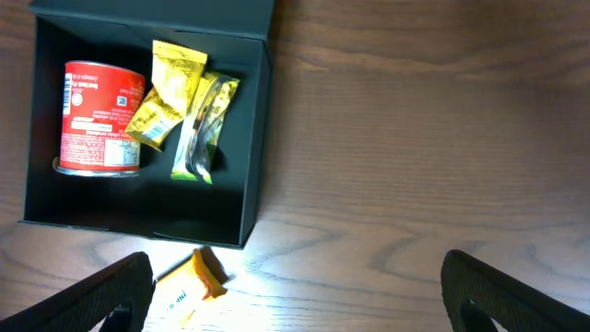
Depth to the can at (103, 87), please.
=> 26.3 cm
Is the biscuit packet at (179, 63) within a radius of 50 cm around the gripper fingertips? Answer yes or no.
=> yes
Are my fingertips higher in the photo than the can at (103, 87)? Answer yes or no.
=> no
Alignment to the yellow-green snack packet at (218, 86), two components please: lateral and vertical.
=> 7.5 cm left / 1.9 cm up
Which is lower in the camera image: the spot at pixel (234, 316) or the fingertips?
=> the spot at pixel (234, 316)
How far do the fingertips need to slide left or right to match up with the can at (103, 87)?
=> 16.8 cm left
